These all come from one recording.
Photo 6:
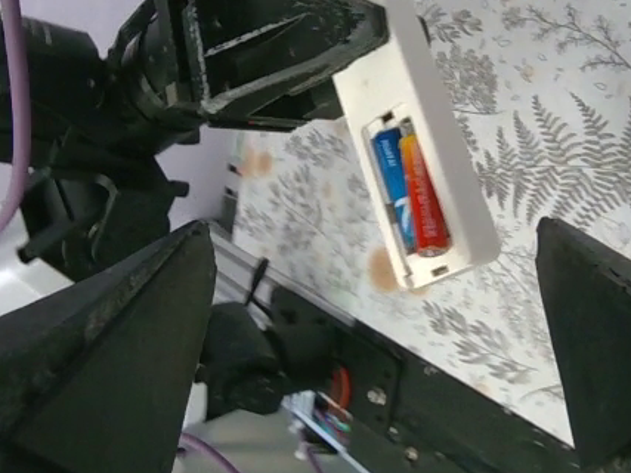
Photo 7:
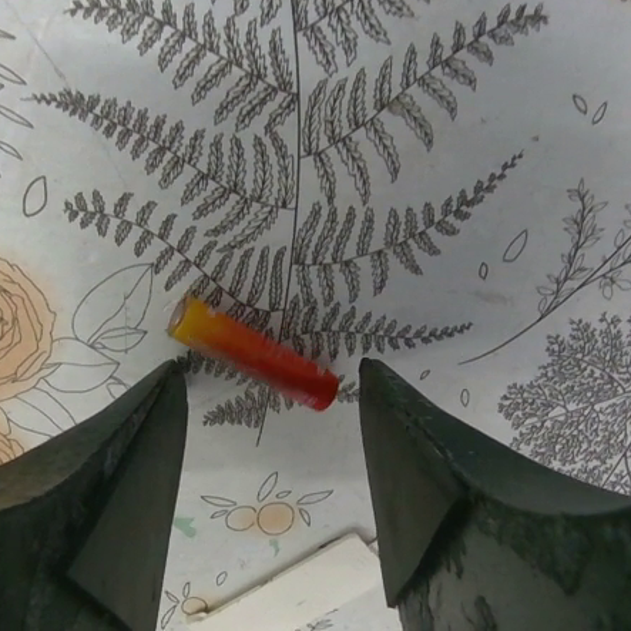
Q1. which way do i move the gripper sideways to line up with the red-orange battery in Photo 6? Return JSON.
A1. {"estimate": "right"}

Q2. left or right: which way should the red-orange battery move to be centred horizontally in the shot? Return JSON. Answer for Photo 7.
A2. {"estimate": "right"}

